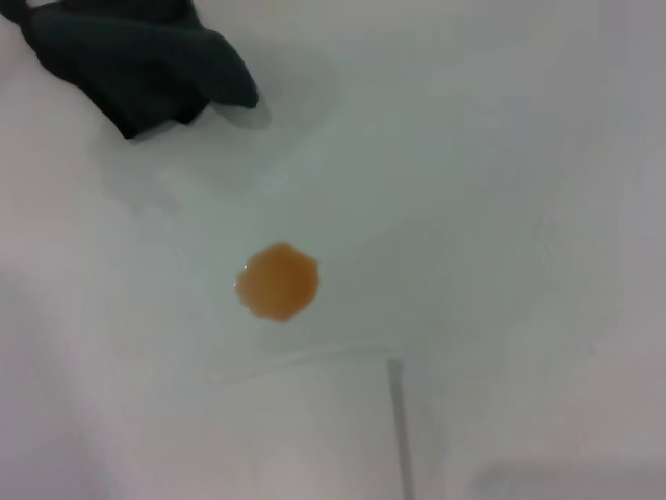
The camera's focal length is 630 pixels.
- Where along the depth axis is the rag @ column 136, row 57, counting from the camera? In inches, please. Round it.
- 13 in
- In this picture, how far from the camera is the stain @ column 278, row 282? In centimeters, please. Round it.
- 31 cm
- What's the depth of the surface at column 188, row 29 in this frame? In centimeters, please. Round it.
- 33 cm
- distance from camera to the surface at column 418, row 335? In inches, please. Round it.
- 12 in
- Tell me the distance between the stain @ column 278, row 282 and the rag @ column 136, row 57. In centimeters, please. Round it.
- 14 cm
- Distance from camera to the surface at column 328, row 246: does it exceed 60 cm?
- no
